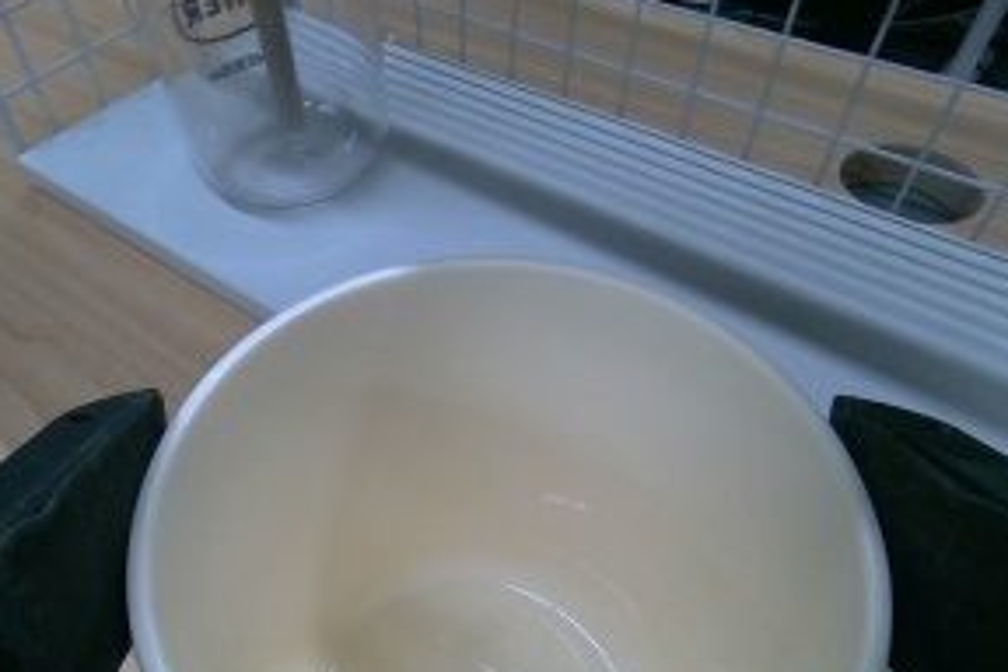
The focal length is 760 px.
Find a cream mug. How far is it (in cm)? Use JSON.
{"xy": [509, 582], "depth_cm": 14.5}
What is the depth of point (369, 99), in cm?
24.4
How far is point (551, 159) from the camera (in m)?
0.271
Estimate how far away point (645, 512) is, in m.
0.119
